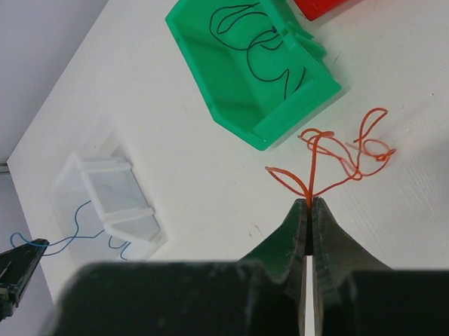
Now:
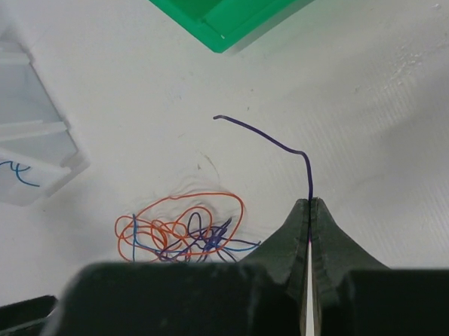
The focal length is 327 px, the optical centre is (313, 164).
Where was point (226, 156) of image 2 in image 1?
[270, 223]
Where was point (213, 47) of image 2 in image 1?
[259, 147]
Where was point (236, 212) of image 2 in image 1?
hidden
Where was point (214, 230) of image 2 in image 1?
hidden
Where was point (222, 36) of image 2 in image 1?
[264, 140]
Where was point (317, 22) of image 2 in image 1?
[326, 124]
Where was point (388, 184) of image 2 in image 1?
[388, 232]
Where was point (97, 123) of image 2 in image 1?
[175, 207]
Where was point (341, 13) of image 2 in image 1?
[341, 118]
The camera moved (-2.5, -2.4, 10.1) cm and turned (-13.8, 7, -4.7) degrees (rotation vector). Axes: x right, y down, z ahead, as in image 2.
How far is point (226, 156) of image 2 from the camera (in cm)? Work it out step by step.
In image 1: (270, 223)
Lens distortion: small
With the camera's turn undone = (270, 223) rotated by (13.8, -7, 4.7) degrees = (228, 139)
Parallax in y = 139 - 156 = -17 px
Pixels from centre = 139 - 164 = -25 px
Depth = (focal length * move down - pixels from centre * move ahead) / parallax = (327 * (-2.4) - (-25) * 10.1) / (-17) = (-784.8 - (-252.5)) / (-17) = -532.3 / (-17) = 31.3 cm
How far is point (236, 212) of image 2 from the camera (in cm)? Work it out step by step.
In image 1: hidden, so can't triangulate
Depth: about 32.5 cm
